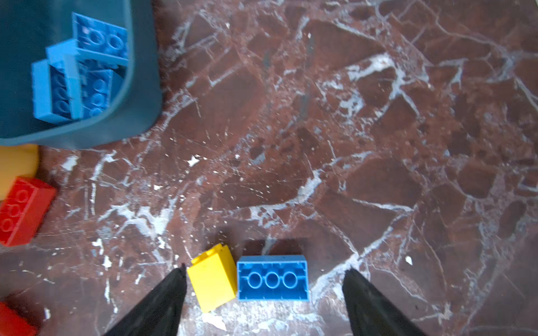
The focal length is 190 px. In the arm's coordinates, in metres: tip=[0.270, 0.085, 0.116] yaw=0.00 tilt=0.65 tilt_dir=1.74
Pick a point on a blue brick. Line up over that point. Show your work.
Blue brick: pixel (272, 278)
Going straight down, the gripper lands at: (272, 239)
Gap right in the image ≈ 0.001 m
Gap up in the image ≈ -0.030 m
Image right, in the arm's axes = (cos(yaw), sin(yaw)) = (cos(0.00), sin(0.00)) = (1.000, 0.000)
Image up, in the arm's axes = (-sin(yaw), cos(yaw)) = (0.000, 1.000)
Move = gap right × image right + gap up × image up = 0.001 × (1.000, 0.000) + (-0.030) × (0.000, 1.000) = (0.001, -0.030) m
New position = tip + move = (0.270, 0.085) + (0.001, -0.030) = (0.271, 0.055) m
Length of the move = √(0.001² + (-0.030)²) = 0.030 m
Lined up already (within 0.02 m)? 0.030 ≥ 0.02, so no
